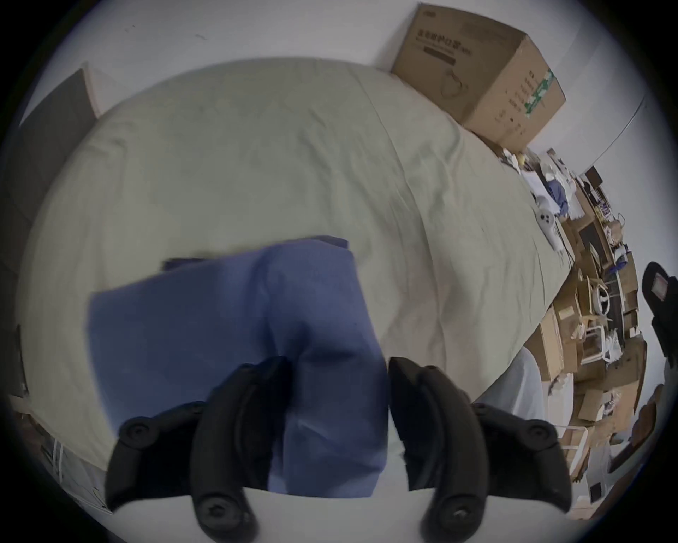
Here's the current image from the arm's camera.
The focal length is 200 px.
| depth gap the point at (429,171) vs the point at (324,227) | 9 centimetres |
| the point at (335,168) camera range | 22 centimetres |
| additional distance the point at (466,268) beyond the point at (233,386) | 15 centimetres |
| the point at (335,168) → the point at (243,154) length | 12 centimetres |
